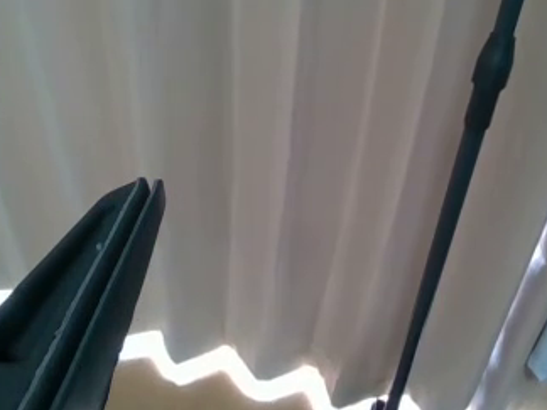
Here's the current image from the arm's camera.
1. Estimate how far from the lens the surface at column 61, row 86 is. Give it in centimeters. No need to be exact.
93
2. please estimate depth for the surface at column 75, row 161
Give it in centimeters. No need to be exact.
101
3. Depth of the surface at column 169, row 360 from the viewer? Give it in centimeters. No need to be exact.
125
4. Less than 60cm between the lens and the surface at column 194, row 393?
no
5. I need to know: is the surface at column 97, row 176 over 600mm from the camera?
yes
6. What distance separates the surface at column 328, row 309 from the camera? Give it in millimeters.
1083
